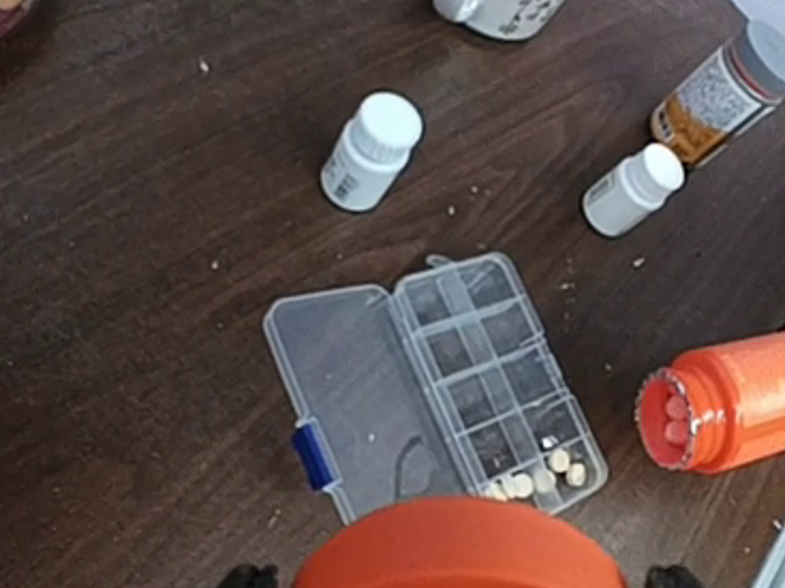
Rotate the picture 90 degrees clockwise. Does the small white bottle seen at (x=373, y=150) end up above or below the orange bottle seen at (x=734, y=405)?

Above

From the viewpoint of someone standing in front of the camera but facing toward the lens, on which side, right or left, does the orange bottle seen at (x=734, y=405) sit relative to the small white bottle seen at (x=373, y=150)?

Left

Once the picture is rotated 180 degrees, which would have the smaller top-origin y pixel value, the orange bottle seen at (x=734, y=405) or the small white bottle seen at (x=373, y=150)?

The orange bottle

